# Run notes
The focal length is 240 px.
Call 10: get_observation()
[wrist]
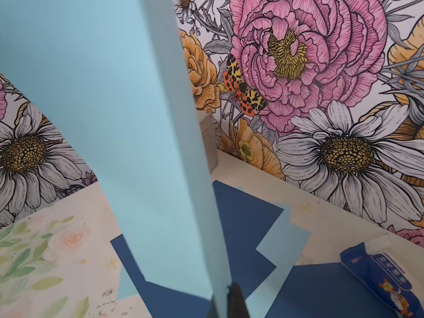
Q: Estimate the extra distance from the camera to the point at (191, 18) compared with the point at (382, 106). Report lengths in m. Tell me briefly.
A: The point at (191, 18) is farther by 0.266m.
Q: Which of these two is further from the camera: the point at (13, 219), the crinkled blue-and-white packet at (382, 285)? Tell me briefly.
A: I'd go with the point at (13, 219).
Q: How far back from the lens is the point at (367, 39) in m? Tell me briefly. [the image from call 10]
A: The depth is 0.373m.
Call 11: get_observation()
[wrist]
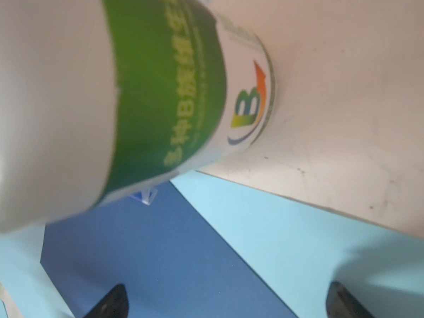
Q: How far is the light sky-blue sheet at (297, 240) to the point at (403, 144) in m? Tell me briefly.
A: About 0.054m, straight-line.
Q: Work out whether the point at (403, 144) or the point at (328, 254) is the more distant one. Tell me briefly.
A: The point at (328, 254) is farther.
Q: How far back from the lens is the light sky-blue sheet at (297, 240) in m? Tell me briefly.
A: Its depth is about 0.103m.
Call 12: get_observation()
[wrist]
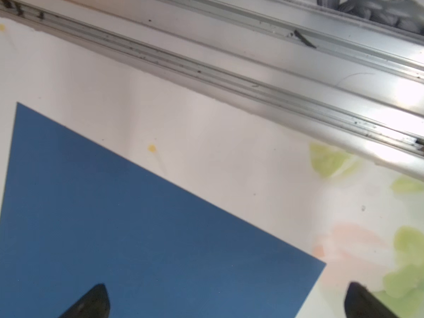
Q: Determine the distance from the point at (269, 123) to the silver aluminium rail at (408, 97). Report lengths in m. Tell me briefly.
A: Looks like 0.088m.
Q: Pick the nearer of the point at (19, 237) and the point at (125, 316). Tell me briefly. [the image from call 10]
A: The nearer one is the point at (125, 316).
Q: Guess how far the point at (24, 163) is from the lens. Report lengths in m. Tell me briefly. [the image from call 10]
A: Roughly 0.669m.
